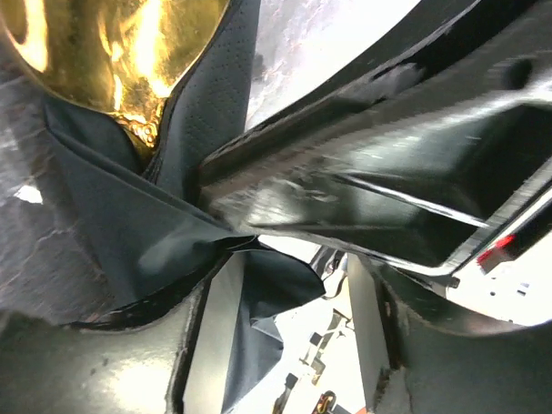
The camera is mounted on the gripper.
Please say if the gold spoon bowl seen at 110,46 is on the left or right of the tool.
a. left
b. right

a. left

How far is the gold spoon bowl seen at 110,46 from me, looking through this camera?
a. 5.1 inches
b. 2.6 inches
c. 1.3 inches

b. 2.6 inches

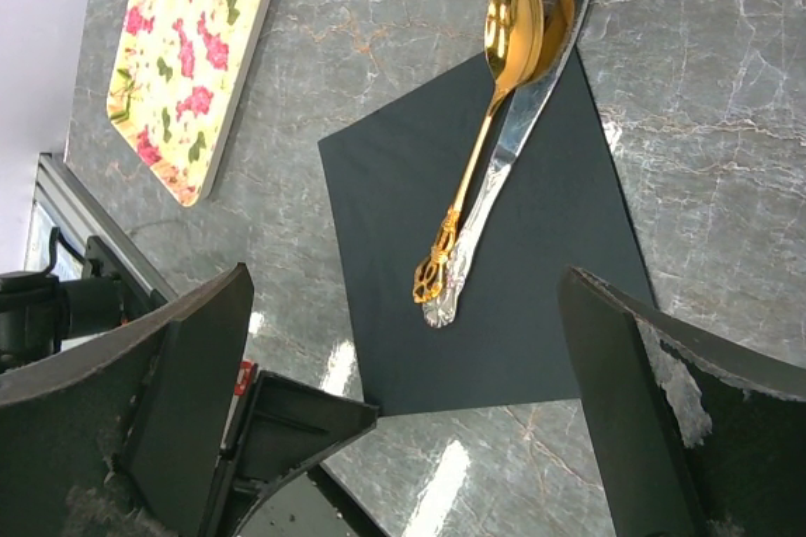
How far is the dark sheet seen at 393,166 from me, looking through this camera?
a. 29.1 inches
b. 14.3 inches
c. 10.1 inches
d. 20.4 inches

b. 14.3 inches

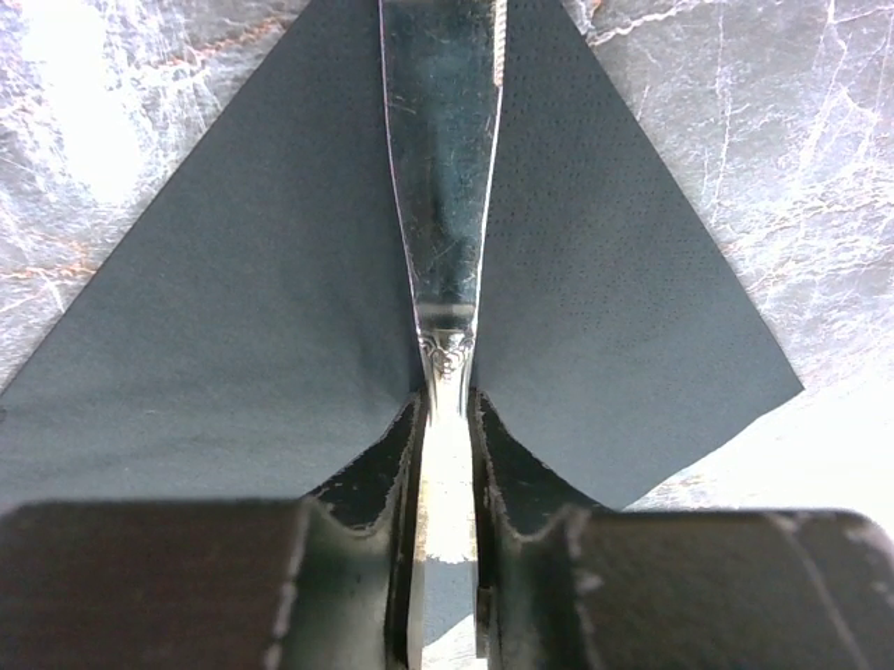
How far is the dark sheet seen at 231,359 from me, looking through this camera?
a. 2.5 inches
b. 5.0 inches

b. 5.0 inches

